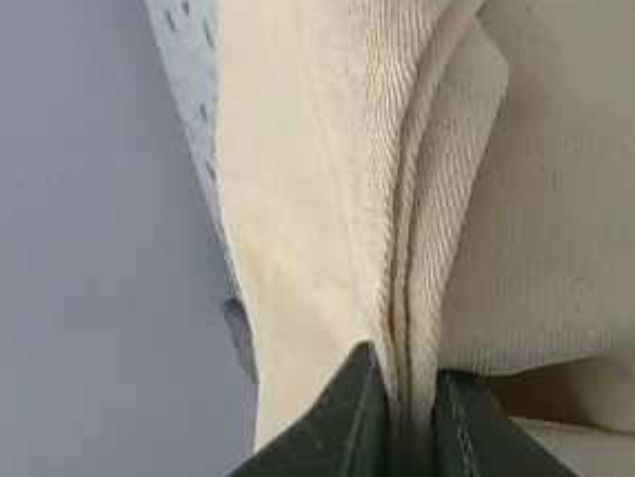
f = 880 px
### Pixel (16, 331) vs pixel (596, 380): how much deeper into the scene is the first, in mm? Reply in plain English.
In this image, pixel (16, 331) is behind pixel (596, 380) by roughly 654 mm.

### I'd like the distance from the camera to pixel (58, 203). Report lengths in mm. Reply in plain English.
The image puts pixel (58, 203) at a depth of 785 mm.

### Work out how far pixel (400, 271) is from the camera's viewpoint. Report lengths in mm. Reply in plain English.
Pixel (400, 271) is at a depth of 131 mm.

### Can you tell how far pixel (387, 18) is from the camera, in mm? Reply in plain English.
The range from the camera to pixel (387, 18) is 143 mm.

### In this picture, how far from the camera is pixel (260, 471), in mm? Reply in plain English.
As far as I can tell, pixel (260, 471) is 89 mm from the camera.

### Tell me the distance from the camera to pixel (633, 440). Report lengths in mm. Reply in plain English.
The distance from the camera to pixel (633, 440) comes out to 160 mm.

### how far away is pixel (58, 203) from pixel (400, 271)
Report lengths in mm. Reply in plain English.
A straight line from pixel (400, 271) to pixel (58, 203) would be 695 mm long.

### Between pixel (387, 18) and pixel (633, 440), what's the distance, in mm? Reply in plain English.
The direct distance between pixel (387, 18) and pixel (633, 440) works out to 90 mm.

